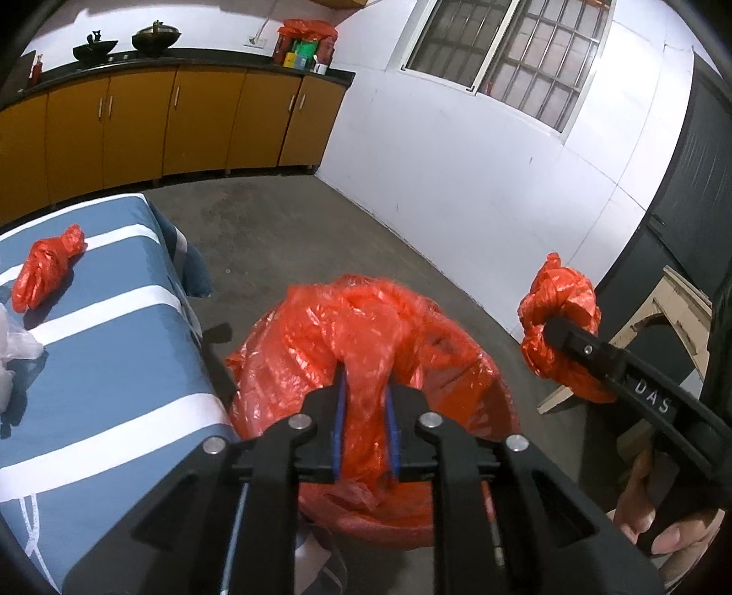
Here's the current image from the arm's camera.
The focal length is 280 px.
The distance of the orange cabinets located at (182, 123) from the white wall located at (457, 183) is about 5 ft.
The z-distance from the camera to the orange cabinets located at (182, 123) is 3 ft.
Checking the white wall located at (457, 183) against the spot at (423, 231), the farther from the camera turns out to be the spot at (423, 231).
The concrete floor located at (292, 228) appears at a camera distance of 4 ft.
